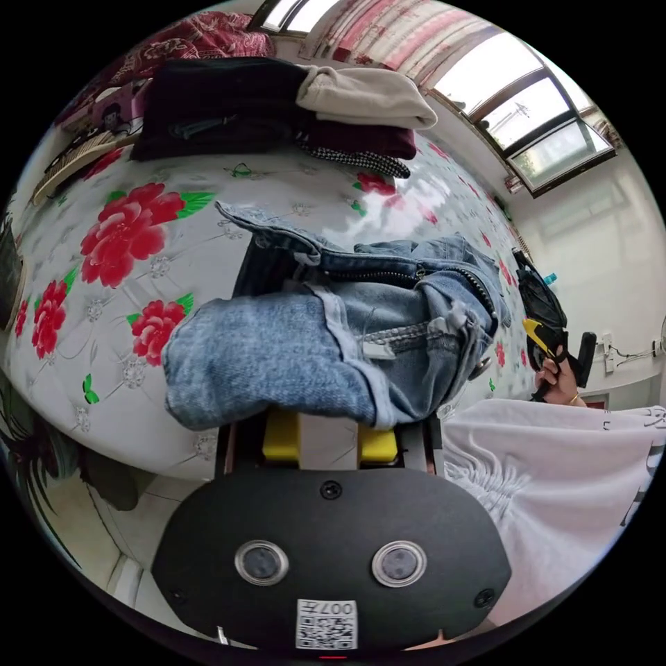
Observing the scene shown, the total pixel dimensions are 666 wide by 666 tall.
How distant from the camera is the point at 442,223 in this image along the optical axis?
49.9cm

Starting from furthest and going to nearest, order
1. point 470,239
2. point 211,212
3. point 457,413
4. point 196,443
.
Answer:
point 470,239 → point 457,413 → point 211,212 → point 196,443

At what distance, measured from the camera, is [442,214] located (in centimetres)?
52.3

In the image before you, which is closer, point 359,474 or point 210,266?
point 359,474

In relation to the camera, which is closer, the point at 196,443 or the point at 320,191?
the point at 196,443

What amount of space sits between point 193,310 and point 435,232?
1.947 feet

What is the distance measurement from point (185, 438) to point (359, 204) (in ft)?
1.642

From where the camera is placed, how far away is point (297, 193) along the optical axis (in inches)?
11.88

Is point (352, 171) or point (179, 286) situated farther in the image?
point (352, 171)

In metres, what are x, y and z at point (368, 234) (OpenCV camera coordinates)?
(0.067, -0.202, 0.346)

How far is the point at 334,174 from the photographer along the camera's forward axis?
358mm

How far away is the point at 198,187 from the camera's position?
0.225 meters

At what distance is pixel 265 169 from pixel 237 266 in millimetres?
244

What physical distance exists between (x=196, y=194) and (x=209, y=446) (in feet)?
1.239

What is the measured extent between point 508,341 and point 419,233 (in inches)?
18.92

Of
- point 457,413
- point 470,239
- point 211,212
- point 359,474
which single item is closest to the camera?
point 359,474

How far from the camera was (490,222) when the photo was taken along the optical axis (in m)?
0.847

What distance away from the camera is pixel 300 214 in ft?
0.962

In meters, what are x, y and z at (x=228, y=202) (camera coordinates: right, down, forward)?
(-0.174, -0.221, 0.244)

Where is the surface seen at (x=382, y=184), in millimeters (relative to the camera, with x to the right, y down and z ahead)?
(130, -415, 422)

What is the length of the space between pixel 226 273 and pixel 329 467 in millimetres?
288

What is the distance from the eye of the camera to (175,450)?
0.508 feet

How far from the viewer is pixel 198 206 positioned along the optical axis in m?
0.221
